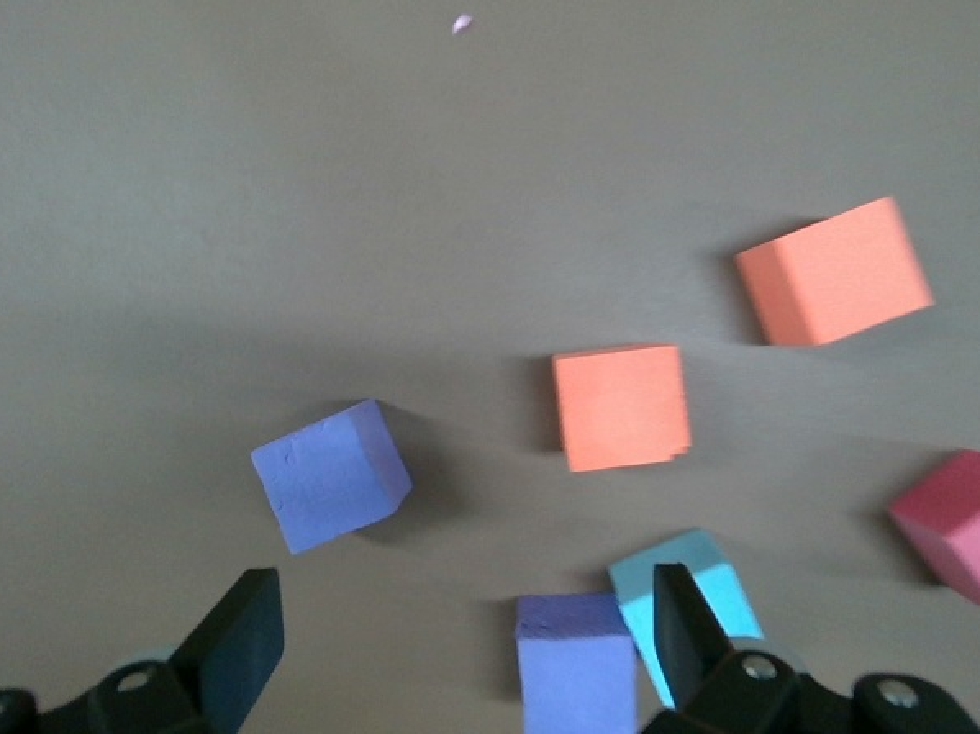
Operator: If the image were mirrored left to right before planning, on which side, right or left, would the purple block at (x=333, y=475) appear?
[1] left [2] right
Robot: [2] right
Operator: If this image were rotated 180 degrees, on which side of the light blue block at (x=694, y=549) would the purple block at (x=333, y=475) be, left or right?
[1] left [2] right
Robot: [2] right
Operator: When a scanner sweeps this picture from top to bottom, does it reach the orange block at (x=839, y=276) later than the purple block at (x=333, y=475)?
[1] yes [2] no
Robot: [2] no
Operator: If the orange block at (x=839, y=276) swapped spots with whatever lies at the centre of the frame, would the centre item head right or left?
[1] left [2] right
Robot: [2] right
Operator: In photo terms, if a rope tied to the pale purple-pink block at (x=962, y=516) is pulled rightwards, does the pale purple-pink block at (x=962, y=516) move toward the centre or away from the centre?
[1] away from the centre [2] toward the centre
Robot: [1] away from the centre
Operator: Compared with the pale purple-pink block at (x=962, y=516), which side edge of the frame is the light blue block at (x=694, y=549) farther from, left or right?
[1] right [2] left
Robot: [1] right
